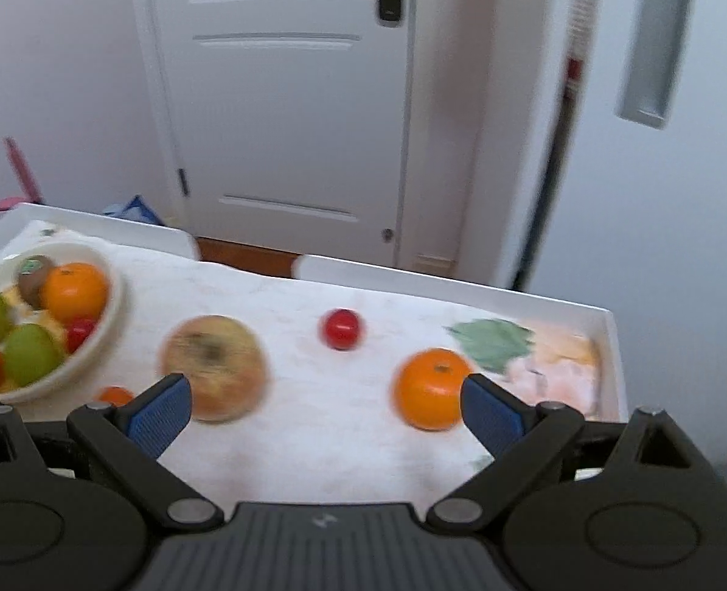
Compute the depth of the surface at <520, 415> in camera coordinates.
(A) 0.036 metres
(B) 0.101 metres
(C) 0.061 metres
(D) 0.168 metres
B
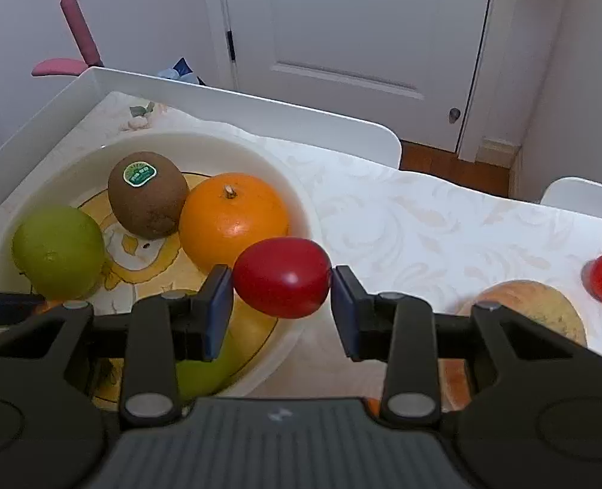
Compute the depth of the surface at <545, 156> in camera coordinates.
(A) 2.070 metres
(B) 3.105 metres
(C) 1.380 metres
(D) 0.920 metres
D
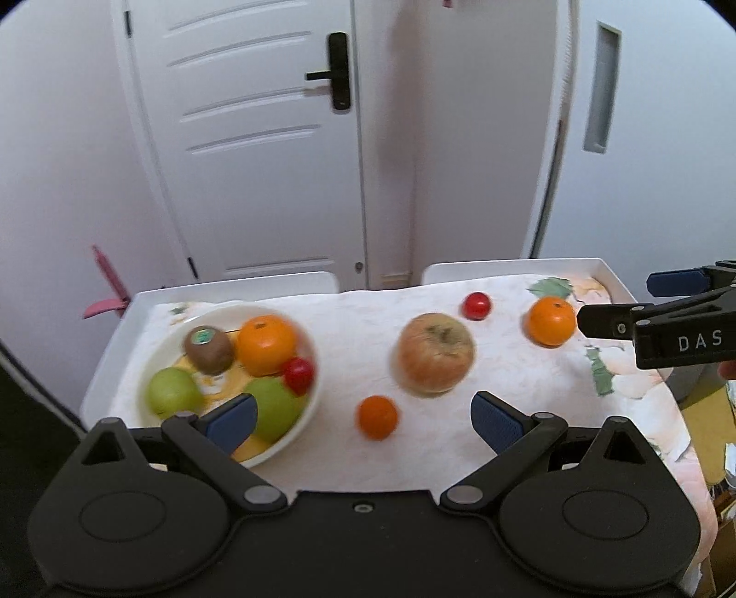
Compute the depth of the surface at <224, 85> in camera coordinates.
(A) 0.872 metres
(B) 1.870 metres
A
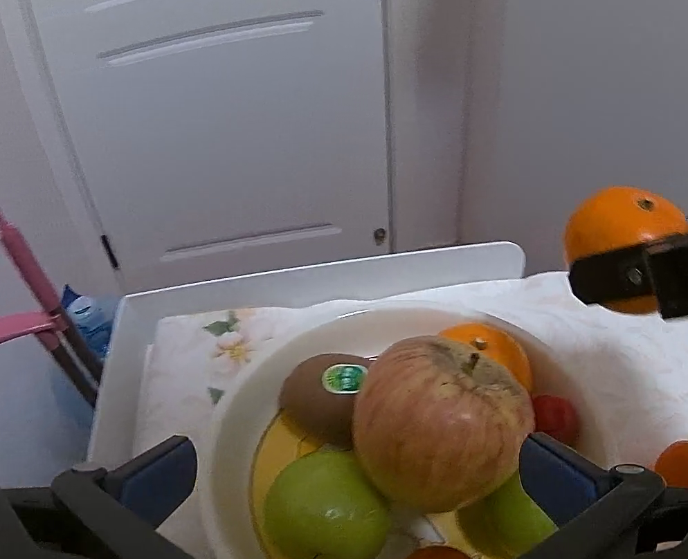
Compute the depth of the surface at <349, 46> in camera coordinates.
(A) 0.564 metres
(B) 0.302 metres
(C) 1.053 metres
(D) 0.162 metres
C
